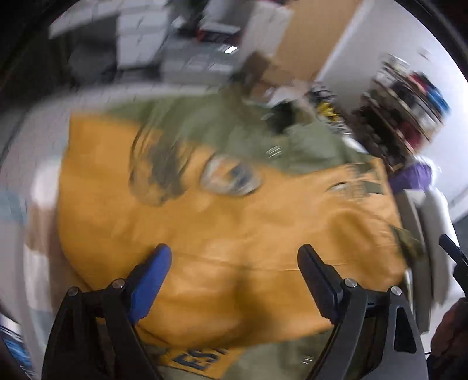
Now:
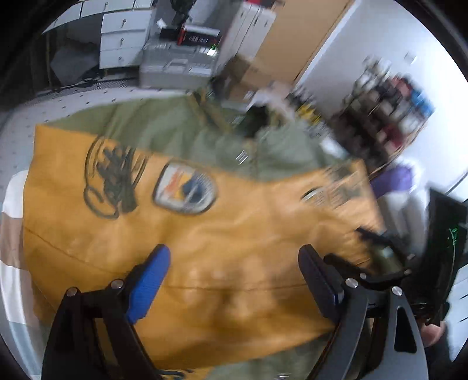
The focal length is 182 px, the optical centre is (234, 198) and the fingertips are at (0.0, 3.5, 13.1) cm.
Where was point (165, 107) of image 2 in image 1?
[199, 103]
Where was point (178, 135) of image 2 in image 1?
[214, 129]
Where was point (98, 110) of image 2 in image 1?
[135, 106]
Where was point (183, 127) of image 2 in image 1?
[217, 123]
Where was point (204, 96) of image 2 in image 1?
[233, 94]
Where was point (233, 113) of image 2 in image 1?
[262, 110]
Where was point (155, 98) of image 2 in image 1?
[188, 95]
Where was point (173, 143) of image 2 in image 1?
[209, 137]
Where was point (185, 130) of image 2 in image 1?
[220, 125]
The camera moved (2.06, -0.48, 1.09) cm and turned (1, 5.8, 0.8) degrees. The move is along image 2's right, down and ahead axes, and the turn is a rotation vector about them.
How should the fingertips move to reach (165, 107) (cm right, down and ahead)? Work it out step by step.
Same point in image 1: (199, 103)
Lens distortion: too large to triangulate
Estimated depth ~ 23.2 cm
Right of the camera ~ -10.3 cm
Down from the camera ~ -13.7 cm
From the fingertips = (right, down, depth) - fingertips = (-10.3, -13.7, 23.2) - (0.0, 3.5, 13.1) = (-10.3, -17.2, 10.1) cm
Would the fingertips close on that exact spot? no
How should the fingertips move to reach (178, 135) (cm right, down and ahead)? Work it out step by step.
Same point in image 1: (214, 129)
Lens distortion: too large to triangulate
Estimated depth ~ 22.7 cm
Right of the camera ~ -7.6 cm
Down from the camera ~ -8.6 cm
From the fingertips = (right, down, depth) - fingertips = (-7.6, -8.6, 22.7) - (0.0, 3.5, 13.1) = (-7.6, -12.1, 9.6) cm
Would the fingertips close on that exact spot? no
